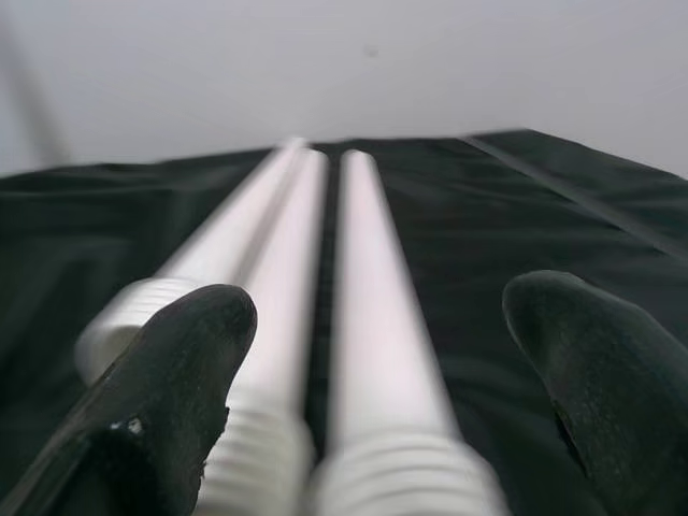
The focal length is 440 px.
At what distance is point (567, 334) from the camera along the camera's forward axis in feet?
0.255

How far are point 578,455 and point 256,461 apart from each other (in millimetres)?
71

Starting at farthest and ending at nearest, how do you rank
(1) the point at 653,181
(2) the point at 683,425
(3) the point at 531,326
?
(1) the point at 653,181, (3) the point at 531,326, (2) the point at 683,425

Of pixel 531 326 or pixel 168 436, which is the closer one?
pixel 168 436

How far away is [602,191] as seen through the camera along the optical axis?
1.075 ft

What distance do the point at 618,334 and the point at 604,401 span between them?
1.1 cm

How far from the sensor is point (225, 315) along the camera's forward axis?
82 mm

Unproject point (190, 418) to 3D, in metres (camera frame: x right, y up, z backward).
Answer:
(-0.023, -0.025, -0.064)

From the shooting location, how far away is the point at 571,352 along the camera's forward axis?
0.076 meters

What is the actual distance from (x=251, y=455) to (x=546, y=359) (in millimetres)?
71

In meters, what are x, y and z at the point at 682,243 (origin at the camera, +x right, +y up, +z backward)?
(0.194, 0.005, -0.247)

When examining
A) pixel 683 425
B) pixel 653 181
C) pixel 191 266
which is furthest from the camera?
pixel 653 181

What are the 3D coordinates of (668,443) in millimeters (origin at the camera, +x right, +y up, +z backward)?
(43, -25, -57)

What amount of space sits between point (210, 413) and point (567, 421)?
0.203 ft

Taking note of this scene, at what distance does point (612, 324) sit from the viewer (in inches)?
2.73

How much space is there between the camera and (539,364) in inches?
3.40

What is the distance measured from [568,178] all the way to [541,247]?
0.145m

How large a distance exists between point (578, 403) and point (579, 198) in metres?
0.288

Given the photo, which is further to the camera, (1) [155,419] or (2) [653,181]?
(2) [653,181]

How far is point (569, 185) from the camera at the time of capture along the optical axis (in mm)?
347

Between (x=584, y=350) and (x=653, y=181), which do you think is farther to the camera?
(x=653, y=181)

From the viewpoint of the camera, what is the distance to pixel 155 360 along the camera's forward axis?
0.063m

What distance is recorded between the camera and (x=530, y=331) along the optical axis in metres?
0.089
